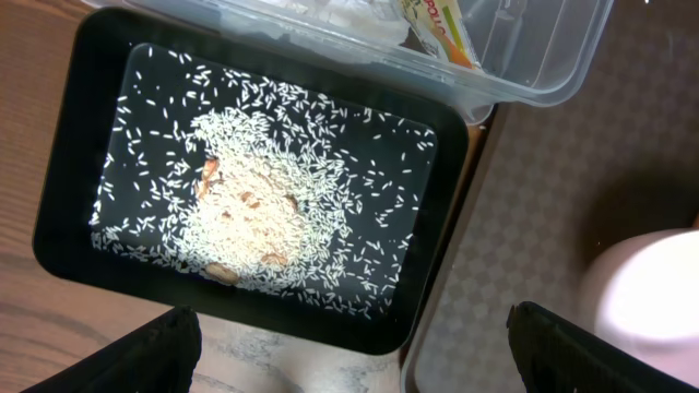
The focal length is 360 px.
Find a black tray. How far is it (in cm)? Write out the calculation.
Pixel: (115, 28)
Edges: (217, 316), (283, 56)
Apparent size = sqrt((283 - 217)**2 + (316 - 56)**2) = 268 px
Physical size ~ 19.7 cm
Depth = focal length * physical size / apparent size = 360 * 19.7 / 268 = 26.5 cm
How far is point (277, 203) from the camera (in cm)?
28.4
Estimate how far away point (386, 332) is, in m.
0.282
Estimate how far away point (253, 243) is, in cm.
28.6
